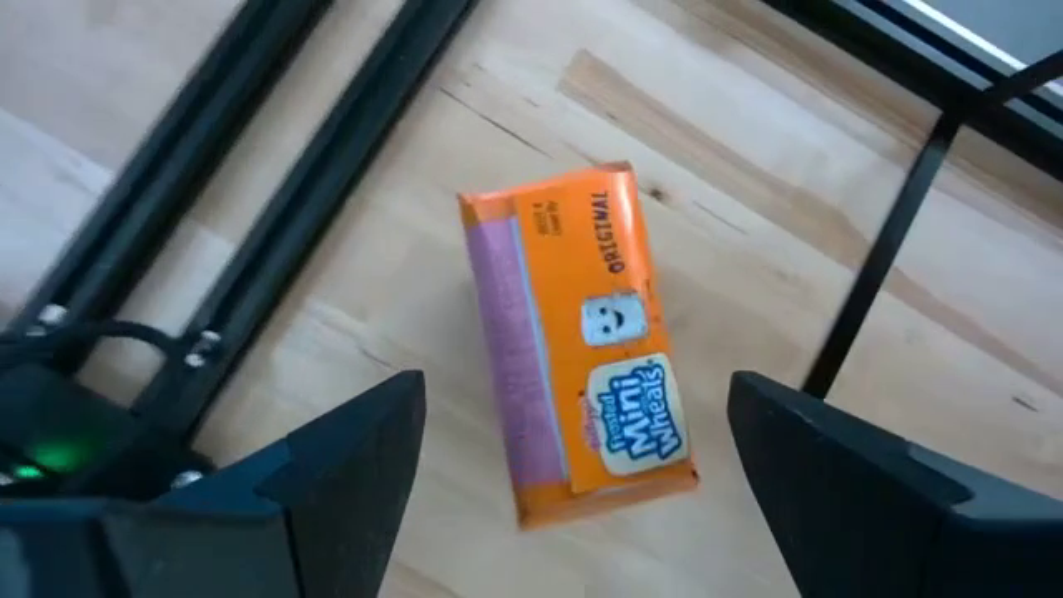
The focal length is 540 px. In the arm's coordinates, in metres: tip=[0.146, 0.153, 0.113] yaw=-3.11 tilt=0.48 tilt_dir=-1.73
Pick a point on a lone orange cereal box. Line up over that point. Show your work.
Lone orange cereal box: pixel (578, 348)
Going straight down, the gripper lands at: (583, 397)
Gap right in the image: about -0.002 m
Gap up in the image: about 0.010 m
Image right, in the arm's axes = (cos(yaw), sin(yaw)) = (cos(-3.11), sin(-3.11)) = (-1.000, -0.032)
Image up, in the arm's axes = (-sin(yaw), cos(yaw)) = (0.032, -1.000)
Move = gap right * image right + gap up * image up = -0.002 * (-1.000, -0.032) + 0.010 * (0.032, -1.000) = (0.002, -0.010) m
New position = tip + move = (0.146, 0.153) + (0.002, -0.010) = (0.148, 0.143) m
Length of the move = sqrt(0.002^2 + (-0.010)^2) = 0.010 m
Already lined up (within 0.02 m)? 0.010 < 0.02, so yes
